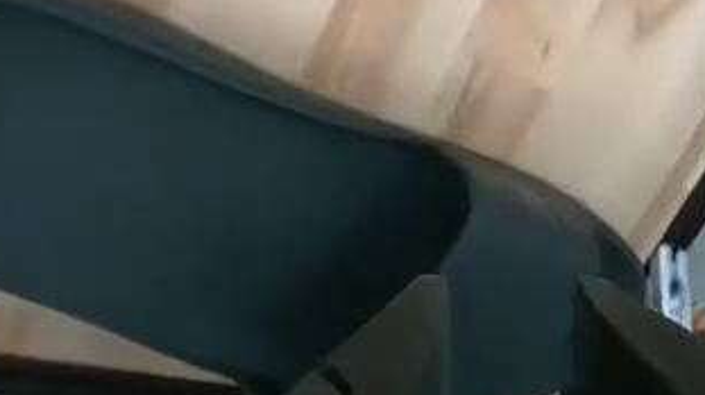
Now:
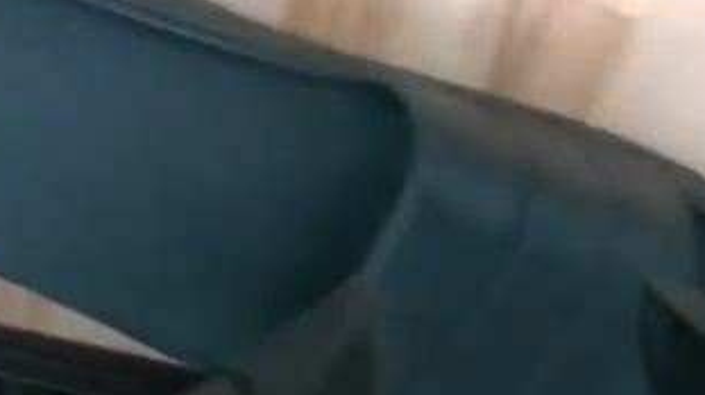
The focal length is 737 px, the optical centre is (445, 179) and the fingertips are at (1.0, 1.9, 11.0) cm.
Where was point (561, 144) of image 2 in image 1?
[527, 187]
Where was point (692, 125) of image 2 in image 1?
[574, 167]
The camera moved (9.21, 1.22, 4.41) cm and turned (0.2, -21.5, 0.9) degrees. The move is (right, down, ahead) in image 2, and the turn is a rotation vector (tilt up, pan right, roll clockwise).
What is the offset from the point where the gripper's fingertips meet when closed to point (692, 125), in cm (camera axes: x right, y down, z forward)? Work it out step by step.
Same point in image 1: (574, 167)
Lens distortion: small
With the camera's turn undone = (574, 167) rotated by (-0.2, 21.5, -0.9) degrees = (895, 163)
Parallax in x = 895 - 692 = 203 px
Pixels from centre = 895 - 445 = 450 px
Depth = (focal length * move right - pixels from centre * move ahead) / parallax = (737 * 9.21 - 450 * 4.41) / 203 = (6787.77 - 1984.5) / 203 = 4803.27 / 203 = 23.7 cm
Right of the camera = (x - centre x) * depth / focal length = (692 - 445) * 23.7 / 737 = 7.9 cm
Down from the camera = (y - centre y) * depth / focal length = (125 - 179) * 23.7 / 737 = -1.7 cm
Offset = (right, down, depth) - fingertips = (7.9, -1.7, 23.7) - (1.0, 1.9, 11.0) = (6.9, -3.6, 12.7) cm
Between the fingers? no
